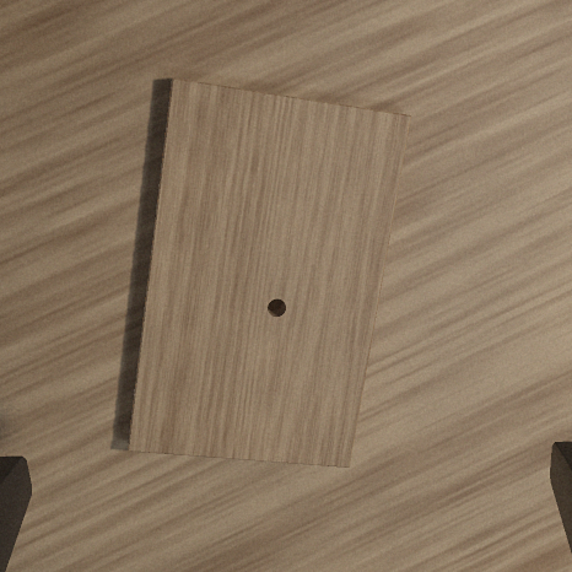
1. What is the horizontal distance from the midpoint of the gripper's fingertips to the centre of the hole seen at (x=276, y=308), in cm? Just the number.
1.8
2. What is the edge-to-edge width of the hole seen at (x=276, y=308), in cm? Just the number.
0.7
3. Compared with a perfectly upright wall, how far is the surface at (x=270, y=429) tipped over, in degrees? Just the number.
90
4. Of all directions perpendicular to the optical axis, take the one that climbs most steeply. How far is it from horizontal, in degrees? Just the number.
16
